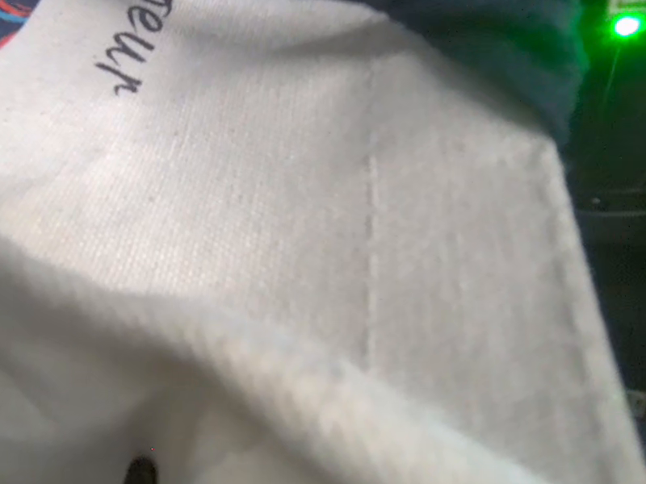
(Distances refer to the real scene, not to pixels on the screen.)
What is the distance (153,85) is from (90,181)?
23mm

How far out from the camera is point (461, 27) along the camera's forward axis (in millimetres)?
81

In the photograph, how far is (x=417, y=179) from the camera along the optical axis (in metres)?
0.08

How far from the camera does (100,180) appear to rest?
8.2cm

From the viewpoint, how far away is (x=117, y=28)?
0.10 metres

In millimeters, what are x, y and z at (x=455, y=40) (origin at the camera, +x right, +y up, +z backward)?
(18, 27, -82)

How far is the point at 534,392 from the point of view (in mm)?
65

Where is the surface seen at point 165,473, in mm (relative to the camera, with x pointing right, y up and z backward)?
(-23, -30, -76)

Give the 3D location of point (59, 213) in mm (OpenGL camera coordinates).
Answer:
(-41, 4, -76)

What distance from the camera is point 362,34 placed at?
9.4 cm

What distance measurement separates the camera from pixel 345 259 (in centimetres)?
7.3

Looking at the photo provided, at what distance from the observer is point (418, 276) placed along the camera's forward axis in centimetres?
7.1

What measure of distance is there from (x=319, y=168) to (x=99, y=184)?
0.114 ft

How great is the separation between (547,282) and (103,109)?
0.228 feet

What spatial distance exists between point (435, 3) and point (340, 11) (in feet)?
0.08

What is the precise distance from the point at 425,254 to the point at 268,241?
0.02m

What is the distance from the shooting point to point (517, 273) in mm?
70

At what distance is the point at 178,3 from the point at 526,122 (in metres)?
0.07
